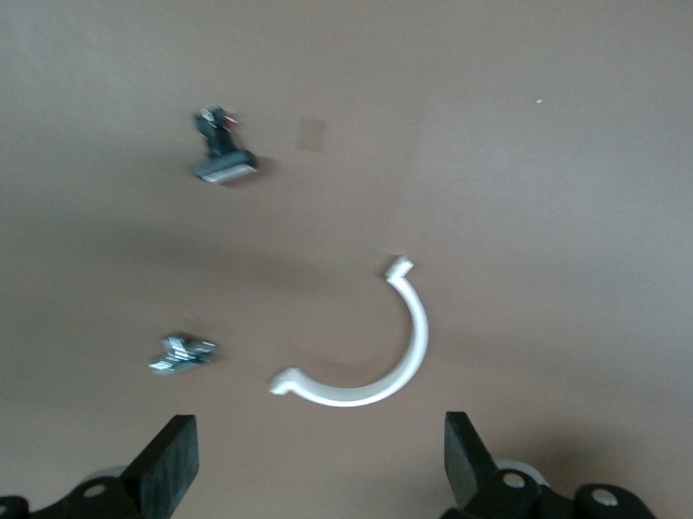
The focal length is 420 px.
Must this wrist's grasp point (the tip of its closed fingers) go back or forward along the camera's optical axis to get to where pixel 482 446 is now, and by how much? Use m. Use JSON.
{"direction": "back", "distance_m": 0.040}

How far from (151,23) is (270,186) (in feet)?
0.58

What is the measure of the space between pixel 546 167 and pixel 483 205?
7.0cm

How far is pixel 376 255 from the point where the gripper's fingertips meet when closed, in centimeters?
27.3

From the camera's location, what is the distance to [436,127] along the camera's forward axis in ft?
1.30

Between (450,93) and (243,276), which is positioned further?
(243,276)

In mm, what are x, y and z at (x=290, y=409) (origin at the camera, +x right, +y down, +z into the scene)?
(-66, 161, 465)

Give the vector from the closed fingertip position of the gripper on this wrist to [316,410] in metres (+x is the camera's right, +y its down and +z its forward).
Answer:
(-0.027, 0.101, 0.302)

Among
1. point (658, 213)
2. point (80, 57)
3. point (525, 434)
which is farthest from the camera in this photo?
point (525, 434)

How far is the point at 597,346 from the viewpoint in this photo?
452 millimetres

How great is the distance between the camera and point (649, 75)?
1.273ft

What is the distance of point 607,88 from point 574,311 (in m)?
0.22

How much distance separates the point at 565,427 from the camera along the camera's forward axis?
47.6cm

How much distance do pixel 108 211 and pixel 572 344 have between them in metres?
0.50

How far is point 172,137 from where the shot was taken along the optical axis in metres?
0.40

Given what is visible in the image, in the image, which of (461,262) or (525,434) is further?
(525,434)

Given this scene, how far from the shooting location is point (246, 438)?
474mm

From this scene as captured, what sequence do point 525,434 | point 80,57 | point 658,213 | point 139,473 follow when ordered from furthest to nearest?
point 525,434
point 658,213
point 80,57
point 139,473

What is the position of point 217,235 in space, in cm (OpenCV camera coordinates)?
(-13.2, -2.9, 41.8)

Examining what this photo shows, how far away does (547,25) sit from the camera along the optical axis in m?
0.38

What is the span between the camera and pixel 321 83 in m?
0.39

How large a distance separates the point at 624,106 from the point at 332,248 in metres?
0.31

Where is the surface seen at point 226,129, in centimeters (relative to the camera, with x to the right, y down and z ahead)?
(-11.3, -12.5, 38.5)

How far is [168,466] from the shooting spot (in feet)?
0.41

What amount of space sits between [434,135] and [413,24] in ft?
0.33

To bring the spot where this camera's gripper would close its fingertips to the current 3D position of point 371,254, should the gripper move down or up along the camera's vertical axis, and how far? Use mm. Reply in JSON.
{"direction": "up", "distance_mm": 72}

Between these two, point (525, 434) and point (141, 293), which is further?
point (525, 434)
